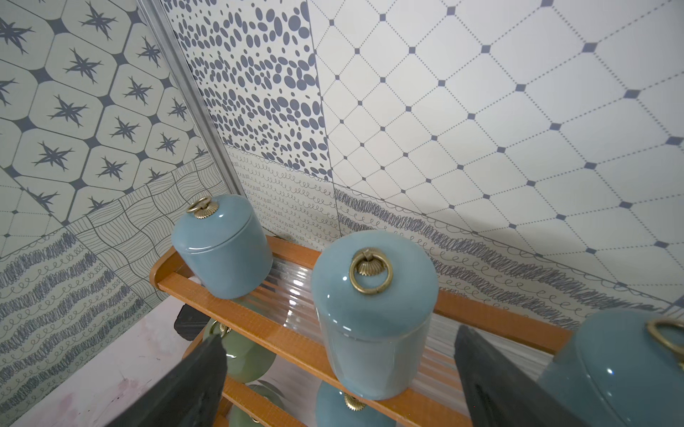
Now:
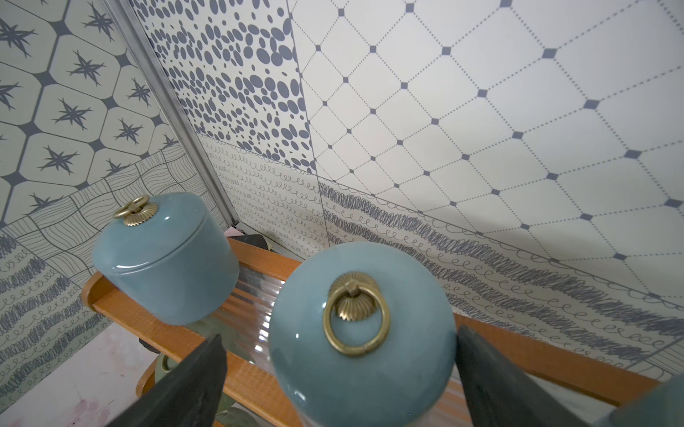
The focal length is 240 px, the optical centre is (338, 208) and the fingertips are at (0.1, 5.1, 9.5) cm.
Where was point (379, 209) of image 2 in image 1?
[388, 212]
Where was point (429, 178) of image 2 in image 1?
[430, 185]
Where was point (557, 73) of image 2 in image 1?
[527, 102]
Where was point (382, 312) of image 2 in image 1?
[388, 269]
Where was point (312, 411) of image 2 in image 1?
[343, 325]
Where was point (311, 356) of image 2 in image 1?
[341, 294]
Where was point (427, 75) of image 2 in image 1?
[427, 101]
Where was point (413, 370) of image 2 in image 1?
[407, 304]
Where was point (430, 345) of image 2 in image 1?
[418, 291]
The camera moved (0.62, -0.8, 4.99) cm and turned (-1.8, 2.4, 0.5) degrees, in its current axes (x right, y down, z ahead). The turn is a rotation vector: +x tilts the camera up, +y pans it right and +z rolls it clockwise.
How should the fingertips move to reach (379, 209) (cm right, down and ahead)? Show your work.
In image 1: (388, 212)
Lens distortion: small
Corrected for the turn = (388, 212) rotated by (1.8, -2.4, -0.5) degrees = (378, 204)
Disparity in y = 204 - 209 = -5 px, too small to triangulate
Estimated depth ≈ 34.7 cm
Right of the camera = (x - centre x) × depth / focal length = (379 - 338) × 34.7 / 240 = 5.9 cm
Down from the camera = (y - centre y) × depth / focal length = (209 - 208) × 34.7 / 240 = 0.1 cm
From the fingertips = (right, down, depth) - fingertips = (5.9, 0.1, 34.7) - (0.1, 5.1, 9.5) = (5.8, -5.0, 25.2) cm
Would closing now pinch that exact spot? no
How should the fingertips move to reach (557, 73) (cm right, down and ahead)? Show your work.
In image 1: (527, 102)
Lens distortion: small
Corrected for the turn = (527, 102) rotated by (1.8, -2.4, -0.5) degrees = (513, 95)
Disparity in x = 513 - 557 = -44 px
Pixels from centre = 513 - 338 = 175 px
Depth = (focal length × move right - pixels from centre × move ahead) / disparity = (240 × 0.62 - 175 × 4.99) / (-44) = (148.8 - 873.25) / (-44) = -724.45 / (-44) = 16.5 cm
Right of the camera ≈ 15.1 cm
Down from the camera ≈ -8.7 cm
From the fingertips = (right, down, depth) - fingertips = (15.1, -8.7, 16.5) - (0.1, 5.1, 9.5) = (15.0, -13.8, 7.0) cm
Would closing now pinch that exact spot? no
